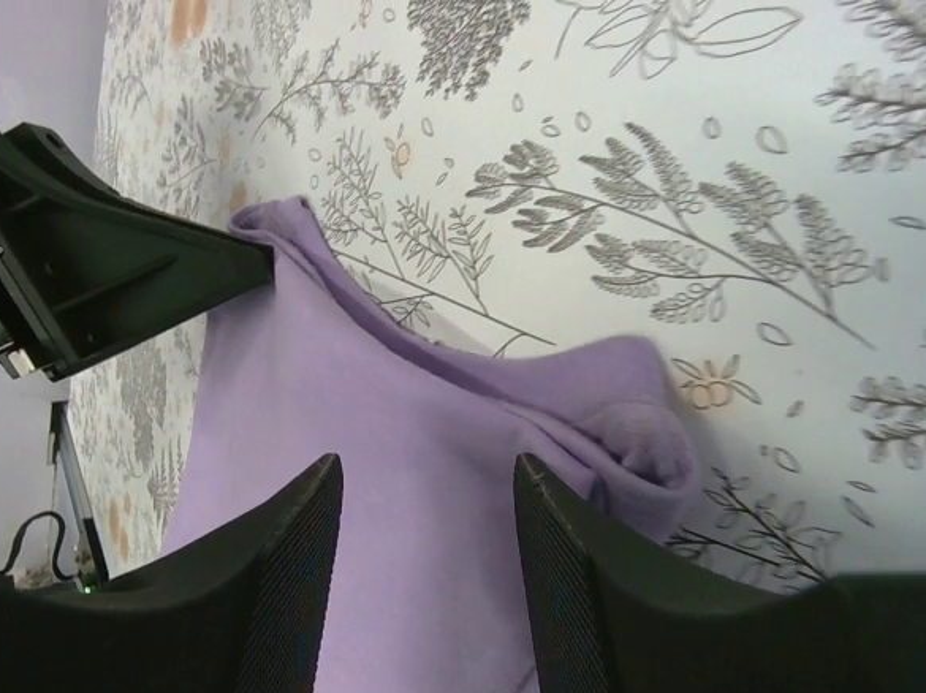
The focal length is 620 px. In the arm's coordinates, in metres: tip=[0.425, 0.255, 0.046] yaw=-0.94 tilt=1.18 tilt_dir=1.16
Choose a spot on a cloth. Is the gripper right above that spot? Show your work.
Cloth: at (311, 372)
Going straight down, the gripper lands at: (489, 462)
Offset right in the image ≈ -0.085 m
Offset up in the image ≈ 0.029 m
Image right, in the arm's axes = (cos(yaw), sin(yaw)) = (cos(-0.94), sin(-0.94)) = (0.590, -0.808)
Image up, in the arm's axes = (-sin(yaw), cos(yaw)) = (0.808, 0.590)
Move = offset right · image right + offset up · image up = -0.085 · (0.590, -0.808) + 0.029 · (0.808, 0.590) = (-0.027, 0.086) m
New position = tip + move = (0.425, 0.255) + (-0.027, 0.086) = (0.398, 0.341) m
Distance to move = √((-0.027)² + 0.086²) = 0.090 m
Lined up (within 0.02 m)? 0.090 ≥ 0.02, so no
